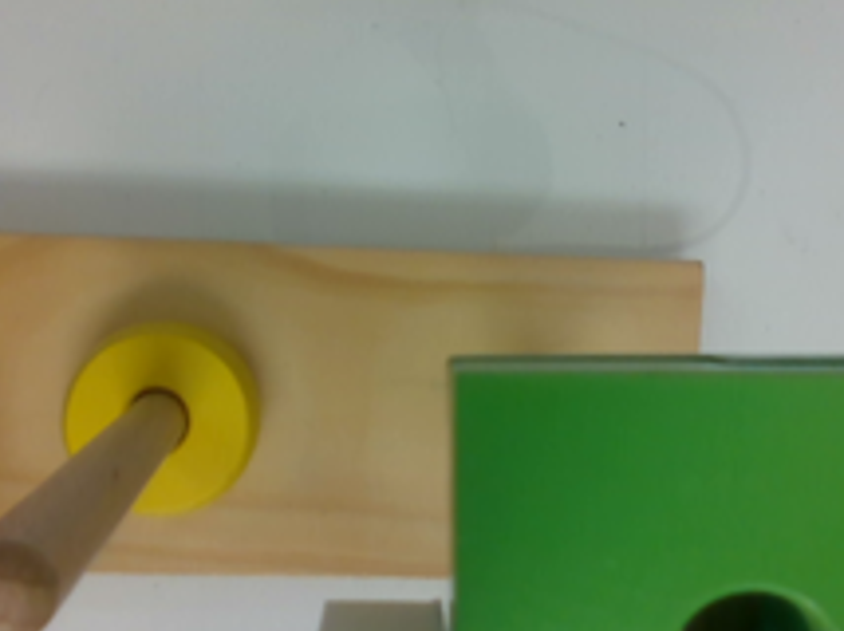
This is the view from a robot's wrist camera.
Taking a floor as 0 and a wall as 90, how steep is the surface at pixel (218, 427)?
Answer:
4°
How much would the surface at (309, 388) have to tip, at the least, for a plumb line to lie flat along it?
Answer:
89°
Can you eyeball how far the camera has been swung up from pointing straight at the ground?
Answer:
5°
